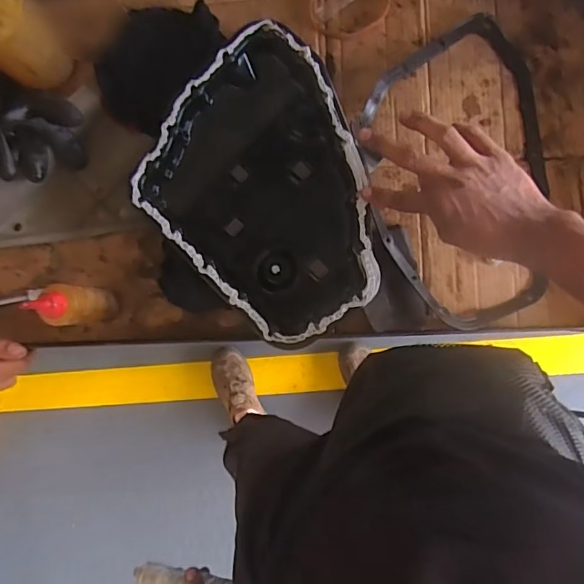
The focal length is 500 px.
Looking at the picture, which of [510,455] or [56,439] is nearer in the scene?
[510,455]

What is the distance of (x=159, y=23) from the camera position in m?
0.605

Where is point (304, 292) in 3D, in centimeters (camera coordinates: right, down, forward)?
(1.4, 0.0, 56.8)

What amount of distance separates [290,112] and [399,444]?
397mm

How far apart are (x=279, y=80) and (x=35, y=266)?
1.244 ft

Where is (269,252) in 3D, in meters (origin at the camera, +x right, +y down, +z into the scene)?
(-0.026, -0.046, 0.578)

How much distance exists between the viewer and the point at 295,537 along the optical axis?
39.2cm

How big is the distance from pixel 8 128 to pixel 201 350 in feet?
2.883

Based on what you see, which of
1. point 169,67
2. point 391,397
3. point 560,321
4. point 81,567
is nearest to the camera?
point 391,397

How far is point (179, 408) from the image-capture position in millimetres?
1420

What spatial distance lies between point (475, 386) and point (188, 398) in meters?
1.104

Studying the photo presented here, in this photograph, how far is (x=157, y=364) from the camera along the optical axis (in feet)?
4.621

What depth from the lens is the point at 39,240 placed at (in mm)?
630

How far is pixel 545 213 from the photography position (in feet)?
1.436

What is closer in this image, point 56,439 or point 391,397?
point 391,397

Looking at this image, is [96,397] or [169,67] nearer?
[169,67]

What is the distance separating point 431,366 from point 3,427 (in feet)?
4.699

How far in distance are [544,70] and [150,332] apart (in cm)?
55.9

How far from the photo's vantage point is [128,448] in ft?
4.676

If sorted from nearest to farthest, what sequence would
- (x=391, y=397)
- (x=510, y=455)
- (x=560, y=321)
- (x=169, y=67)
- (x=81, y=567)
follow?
(x=510, y=455)
(x=391, y=397)
(x=560, y=321)
(x=169, y=67)
(x=81, y=567)

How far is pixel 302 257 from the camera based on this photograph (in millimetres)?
570

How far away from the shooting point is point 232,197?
0.594 metres

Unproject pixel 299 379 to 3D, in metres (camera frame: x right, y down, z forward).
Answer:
(0.020, 0.242, 1.371)
